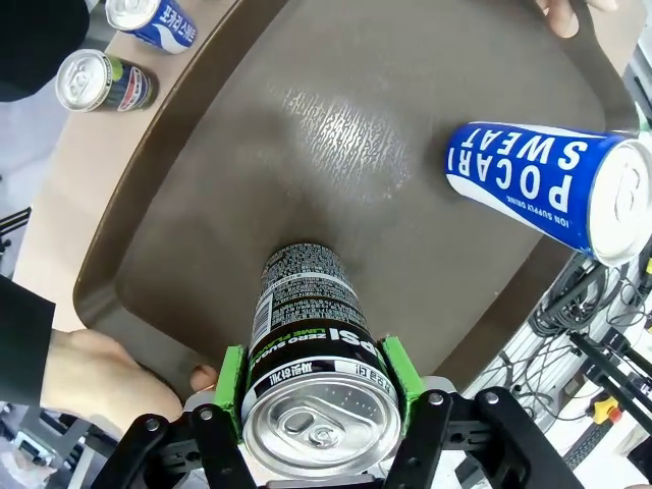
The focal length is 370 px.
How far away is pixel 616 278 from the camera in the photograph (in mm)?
702

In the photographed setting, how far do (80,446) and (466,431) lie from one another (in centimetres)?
240.1

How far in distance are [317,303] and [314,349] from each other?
0.033m

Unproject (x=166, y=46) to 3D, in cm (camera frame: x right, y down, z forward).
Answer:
(-15.9, -20.4, 30.9)

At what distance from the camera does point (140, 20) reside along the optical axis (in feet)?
0.761

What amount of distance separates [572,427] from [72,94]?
48.87 inches

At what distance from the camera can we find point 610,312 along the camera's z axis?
736 millimetres

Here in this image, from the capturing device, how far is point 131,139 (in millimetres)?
382

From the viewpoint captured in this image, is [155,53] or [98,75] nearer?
[98,75]

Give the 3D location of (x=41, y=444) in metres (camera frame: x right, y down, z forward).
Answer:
(-1.227, 0.845, 1.087)

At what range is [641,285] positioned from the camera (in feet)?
2.367

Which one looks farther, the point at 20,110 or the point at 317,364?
the point at 20,110

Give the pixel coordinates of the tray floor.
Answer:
(336, 131)

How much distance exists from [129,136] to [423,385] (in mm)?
413

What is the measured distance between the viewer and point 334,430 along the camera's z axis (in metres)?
0.107

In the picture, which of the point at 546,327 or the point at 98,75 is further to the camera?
the point at 546,327

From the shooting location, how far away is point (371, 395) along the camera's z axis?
0.106 meters

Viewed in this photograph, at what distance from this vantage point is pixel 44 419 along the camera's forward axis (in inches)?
49.90
